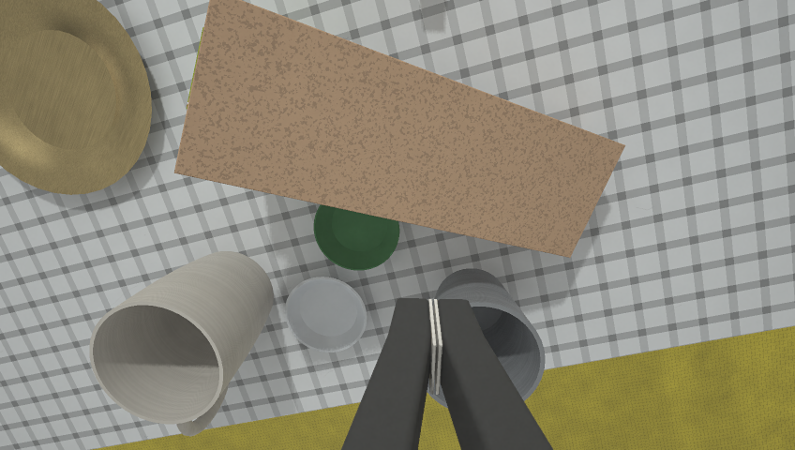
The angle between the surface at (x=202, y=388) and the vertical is 1°.
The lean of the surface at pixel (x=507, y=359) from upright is 8°.
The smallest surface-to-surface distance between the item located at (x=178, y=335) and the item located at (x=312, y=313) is 1.2cm.
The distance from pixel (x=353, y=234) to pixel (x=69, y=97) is 24.8cm.
